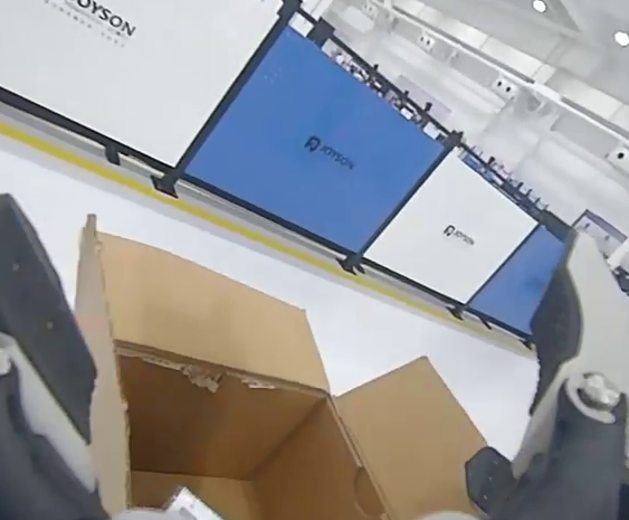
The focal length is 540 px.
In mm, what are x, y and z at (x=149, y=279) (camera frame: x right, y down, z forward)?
(-161, 19, 520)

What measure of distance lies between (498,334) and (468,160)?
6.884 ft

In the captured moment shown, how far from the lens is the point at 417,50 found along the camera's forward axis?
736.9 cm

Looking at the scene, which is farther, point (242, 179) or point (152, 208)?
point (242, 179)

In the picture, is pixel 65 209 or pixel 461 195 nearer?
pixel 65 209

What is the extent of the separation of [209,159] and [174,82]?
484mm

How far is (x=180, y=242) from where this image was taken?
8.151ft

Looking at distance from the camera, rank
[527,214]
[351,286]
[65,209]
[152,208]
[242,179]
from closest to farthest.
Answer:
[65,209], [152,208], [242,179], [351,286], [527,214]

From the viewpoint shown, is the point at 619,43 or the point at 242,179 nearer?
the point at 242,179

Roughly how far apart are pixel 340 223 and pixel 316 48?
1223mm

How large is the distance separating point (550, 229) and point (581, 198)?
2768 mm

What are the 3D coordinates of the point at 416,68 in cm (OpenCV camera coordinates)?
(144.3, -269.0, 736.0)

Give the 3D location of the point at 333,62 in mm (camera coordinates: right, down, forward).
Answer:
(106, -1050, 2757)

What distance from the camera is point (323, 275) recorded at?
11.087 ft

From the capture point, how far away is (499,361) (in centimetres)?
447.4

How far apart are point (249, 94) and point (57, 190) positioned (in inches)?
42.74

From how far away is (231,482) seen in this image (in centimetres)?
64.2

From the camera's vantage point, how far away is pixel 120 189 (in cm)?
247.2

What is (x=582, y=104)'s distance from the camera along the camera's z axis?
23.115ft

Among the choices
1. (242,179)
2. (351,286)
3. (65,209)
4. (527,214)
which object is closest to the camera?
(65,209)

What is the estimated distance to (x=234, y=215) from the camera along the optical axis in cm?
316.4

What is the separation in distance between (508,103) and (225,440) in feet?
23.477

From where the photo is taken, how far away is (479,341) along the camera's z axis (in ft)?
14.932
